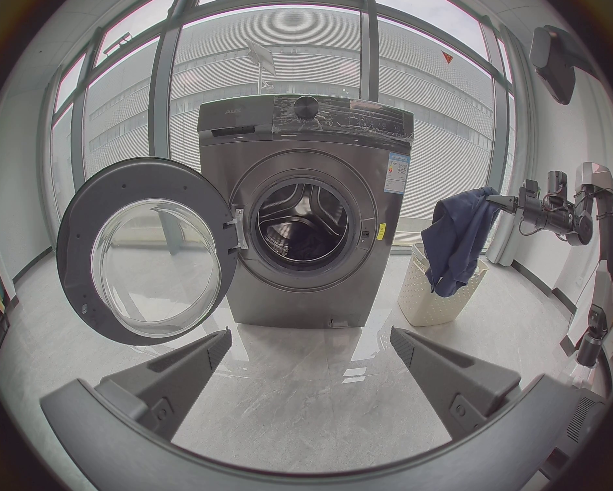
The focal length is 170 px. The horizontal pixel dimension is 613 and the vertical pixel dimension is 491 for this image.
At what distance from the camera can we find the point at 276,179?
1.412ft

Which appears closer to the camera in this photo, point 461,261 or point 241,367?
point 461,261

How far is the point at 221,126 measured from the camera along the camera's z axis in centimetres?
34.4

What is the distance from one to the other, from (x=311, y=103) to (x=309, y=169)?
0.165 meters

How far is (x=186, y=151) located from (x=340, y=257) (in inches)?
53.45

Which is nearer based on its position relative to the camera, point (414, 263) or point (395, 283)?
point (414, 263)

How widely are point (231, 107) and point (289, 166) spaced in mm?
223

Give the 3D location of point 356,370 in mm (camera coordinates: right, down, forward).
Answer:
(190, 473, 533)

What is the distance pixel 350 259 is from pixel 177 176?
51.8 cm

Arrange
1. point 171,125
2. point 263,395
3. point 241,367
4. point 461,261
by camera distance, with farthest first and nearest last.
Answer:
point 171,125 > point 241,367 > point 263,395 > point 461,261

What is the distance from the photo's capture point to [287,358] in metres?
0.578

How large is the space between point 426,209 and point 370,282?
1.160 meters

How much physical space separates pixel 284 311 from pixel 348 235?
15.15 inches

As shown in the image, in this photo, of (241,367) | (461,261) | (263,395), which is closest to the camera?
(461,261)

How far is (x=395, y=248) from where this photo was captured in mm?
1370

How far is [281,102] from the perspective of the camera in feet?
1.092

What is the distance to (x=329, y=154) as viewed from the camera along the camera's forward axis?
15.47 inches

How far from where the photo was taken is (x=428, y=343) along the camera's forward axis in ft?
0.217

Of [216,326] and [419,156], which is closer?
[216,326]

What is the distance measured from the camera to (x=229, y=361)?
53.7 centimetres

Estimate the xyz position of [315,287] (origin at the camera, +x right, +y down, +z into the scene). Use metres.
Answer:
(0.032, 0.148, 0.589)

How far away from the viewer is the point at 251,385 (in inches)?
18.37

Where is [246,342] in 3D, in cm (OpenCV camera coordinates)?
(-25.3, 40.4, 62.6)
